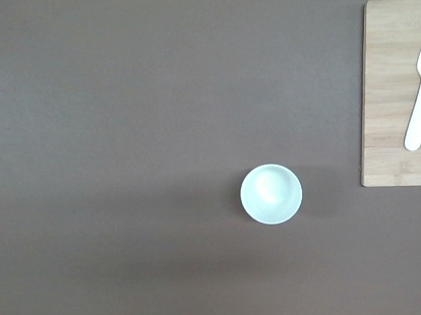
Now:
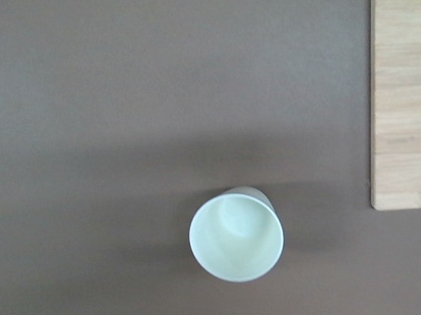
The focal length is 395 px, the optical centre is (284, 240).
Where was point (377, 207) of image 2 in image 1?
[365, 184]
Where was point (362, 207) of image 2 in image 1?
[355, 184]
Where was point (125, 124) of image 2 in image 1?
[196, 120]
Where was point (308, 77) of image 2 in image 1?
[321, 95]
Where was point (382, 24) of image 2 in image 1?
[370, 63]
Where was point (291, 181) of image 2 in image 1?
[306, 164]
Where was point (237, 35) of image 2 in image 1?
[276, 65]
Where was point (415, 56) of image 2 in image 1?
[391, 83]
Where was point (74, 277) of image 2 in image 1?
[148, 228]
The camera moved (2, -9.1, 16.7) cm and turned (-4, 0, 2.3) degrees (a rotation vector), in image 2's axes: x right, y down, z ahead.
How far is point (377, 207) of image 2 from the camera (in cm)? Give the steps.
Match in image 1: (365, 184)
Lens distortion: small
With the camera's turn undone = (365, 184) rotated by (4, 0, -2.3) degrees = (363, 152)
Disparity in y = 152 - 207 = -55 px
Pixels from centre = 152 - 240 = -88 px
Depth = (focal length × move down - pixels from centre × move ahead) / disparity = (395 × (-9.1) - (-88) × 16.7) / (-55) = (-3594.5 - (-1469.6)) / (-55) = -2124.9 / (-55) = 38.6 cm
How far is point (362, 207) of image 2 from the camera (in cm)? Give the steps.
Match in image 1: (355, 184)
Lens distortion: small
With the camera's turn undone = (355, 184) rotated by (4, 0, -2.3) degrees = (353, 153)
Disparity in y = 153 - 207 = -54 px
Pixels from centre = 153 - 240 = -87 px
Depth = (focal length × move down - pixels from centre × move ahead) / disparity = (395 × (-9.1) - (-87) × 16.7) / (-54) = (-3594.5 - (-1452.9)) / (-54) = -2141.6 / (-54) = 39.7 cm
